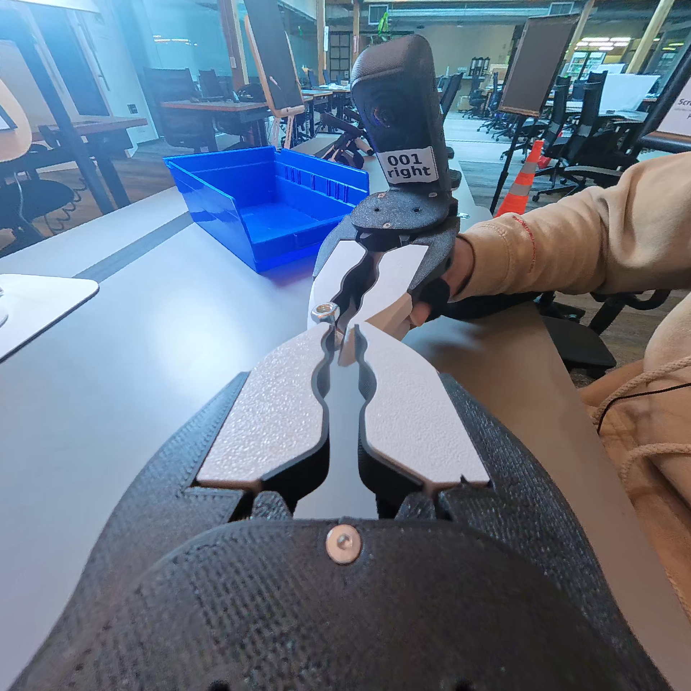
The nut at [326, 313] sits 0.160 m from the camera.
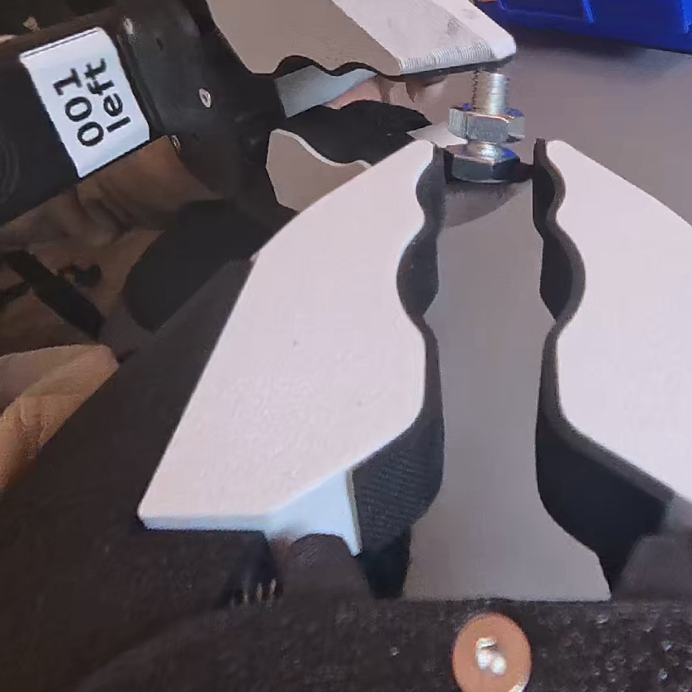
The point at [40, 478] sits 0.079 m from the camera.
